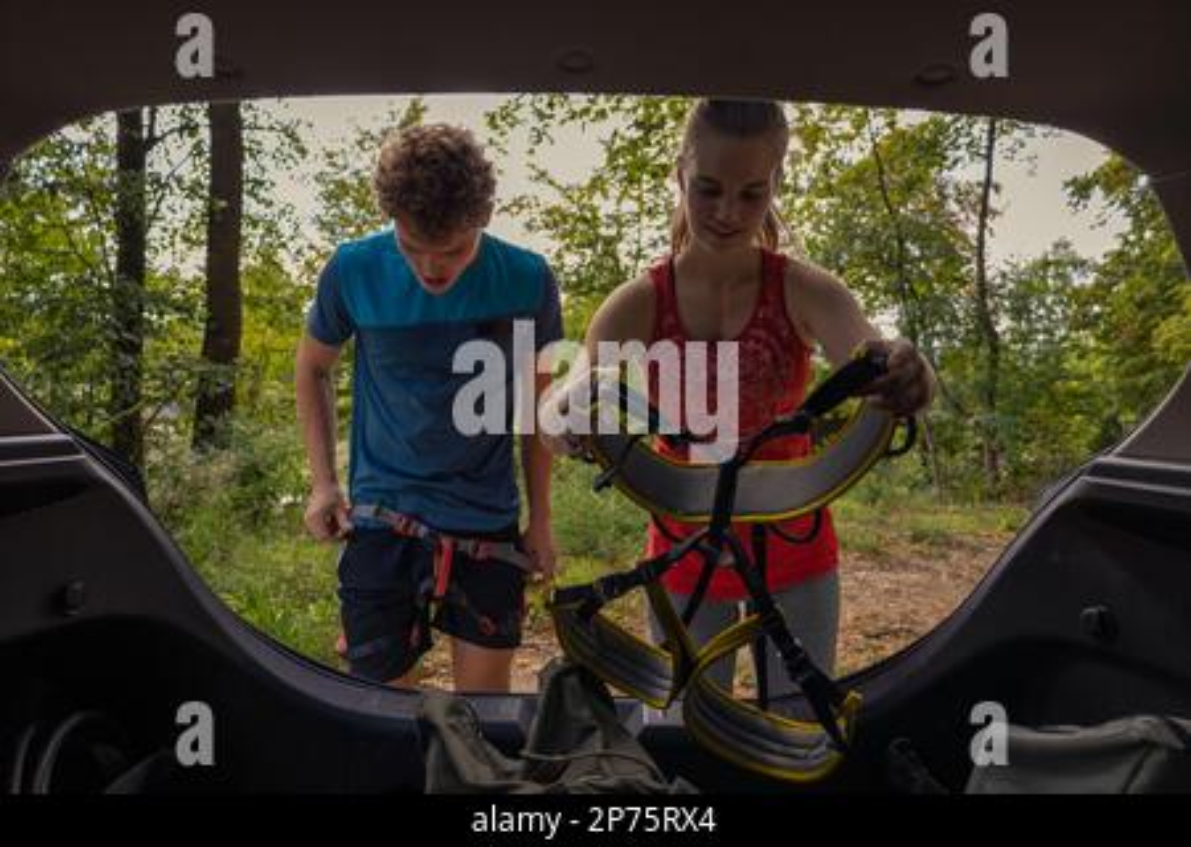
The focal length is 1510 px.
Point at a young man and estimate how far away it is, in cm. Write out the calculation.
Location: (414, 427)
Opposite edges: (424, 131), (456, 686)
Apparent size = sqrt((456 - 424)**2 + (686 - 131)**2) = 556 px
Actual size ~ 117.7 cm
Depth = focal length * actual size / apparent size = 1510 * 117.7 / 556 = 319.7 cm
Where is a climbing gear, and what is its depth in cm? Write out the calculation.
Location: (715, 541)
Opposite edges: (710, 747), (747, 440)
Apparent size = sqrt((747 - 710)**2 + (747 - 440)**2) = 309 px
Actual size ~ 47.7 cm
Depth = focal length * actual size / apparent size = 1510 * 47.7 / 309 = 233.1 cm
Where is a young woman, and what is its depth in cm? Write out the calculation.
Location: (771, 350)
Opposite edges: (723, 101), (787, 689)
Apparent size = sqrt((787 - 723)**2 + (689 - 101)**2) = 591 px
Actual size ~ 105.4 cm
Depth = focal length * actual size / apparent size = 1510 * 105.4 / 591 = 269.3 cm
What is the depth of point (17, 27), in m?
2.306
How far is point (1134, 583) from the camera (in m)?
2.655
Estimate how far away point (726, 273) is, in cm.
271.7
